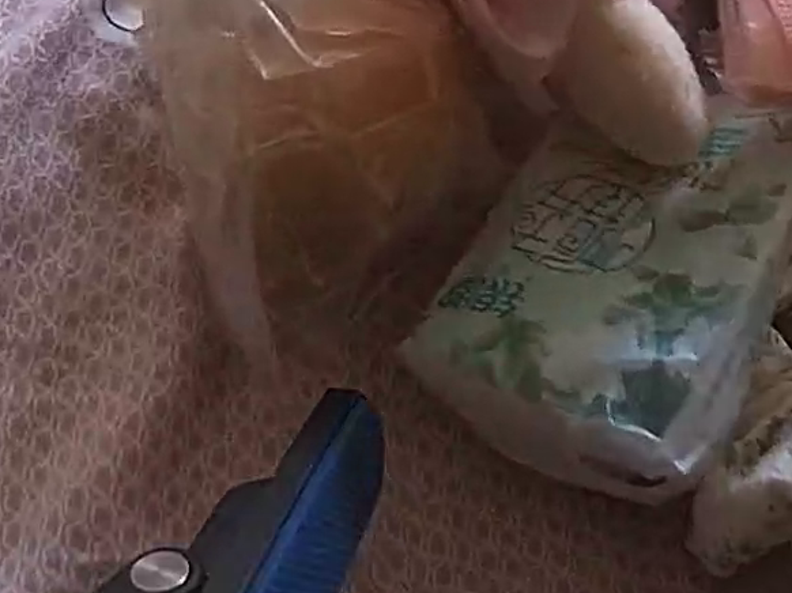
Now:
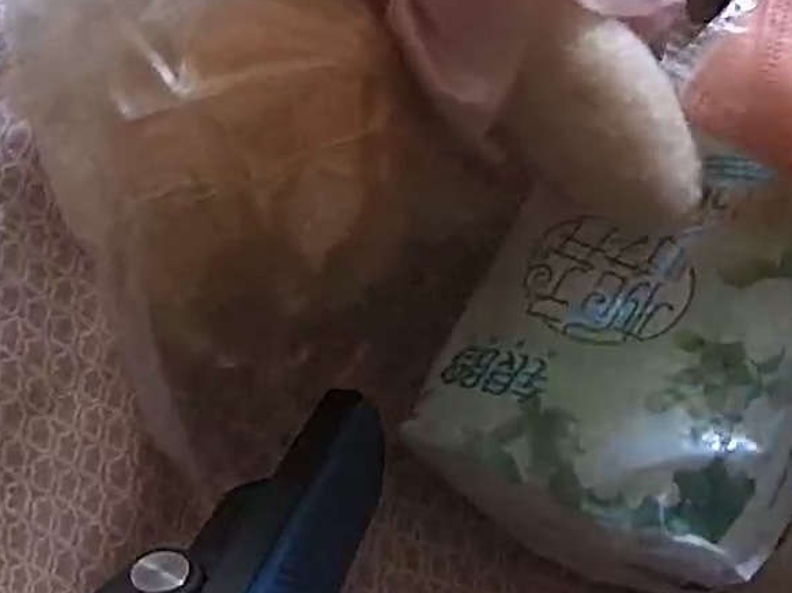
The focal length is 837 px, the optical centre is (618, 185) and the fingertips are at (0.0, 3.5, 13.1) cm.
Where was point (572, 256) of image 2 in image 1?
[553, 206]
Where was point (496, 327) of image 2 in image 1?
[485, 260]
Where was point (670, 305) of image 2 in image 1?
[631, 245]
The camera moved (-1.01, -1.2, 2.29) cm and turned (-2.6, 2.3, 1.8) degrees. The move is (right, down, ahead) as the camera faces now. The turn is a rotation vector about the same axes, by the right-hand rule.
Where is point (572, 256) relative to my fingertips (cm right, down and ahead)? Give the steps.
In image 1: (553, 206)
Lens distortion: small
Corrected for the turn = (553, 206) rotated by (2.6, -2.3, -1.8) degrees = (519, 171)
Shift in y = 171 - 256 = -85 px
Pixels from centre = 171 - 185 = -14 px
Depth = (focal length · move down - pixels from centre · move ahead) / shift = (837 · (-1.2) - (-14) · 2.29) / (-85) = (-1004.4 - (-32.06)) / (-85) = -972.34 / (-85) = 11.4 cm
Right of the camera = (x - centre x) · depth / focal length = (572 - 618) · 11.4 / 837 = -0.6 cm
Down from the camera = (y - centre y) · depth / focal length = (256 - 185) · 11.4 / 837 = 1.0 cm
Offset = (right, down, depth) - fingertips = (-0.6, 1.0, 11.4) - (0.0, 3.5, 13.1) = (-0.6, -2.5, -1.7) cm
Between the fingers? no
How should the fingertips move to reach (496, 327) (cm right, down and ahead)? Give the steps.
In image 1: (485, 260)
Lens distortion: small
Corrected for the turn = (485, 260) rotated by (2.6, -2.3, -1.8) degrees = (453, 227)
Shift in y = 227 - 327 = -100 px
Pixels from centre = 227 - 185 = 42 px
Depth = (focal length · move down - pixels from centre · move ahead) / shift = (837 · (-1.2) - 42 · 2.29) / (-100) = (-1004.4 - 96.18) / (-100) = -1100.58 / (-100) = 11.0 cm
Right of the camera = (x - centre x) · depth / focal length = (496 - 618) · 11.0 / 837 = -1.6 cm
Down from the camera = (y - centre y) · depth / focal length = (327 - 185) · 11.0 / 837 = 1.9 cm
Offset = (right, down, depth) - fingertips = (-1.6, 1.9, 11.0) - (0.0, 3.5, 13.1) = (-1.6, -1.6, -2.1) cm
Between the fingers? no
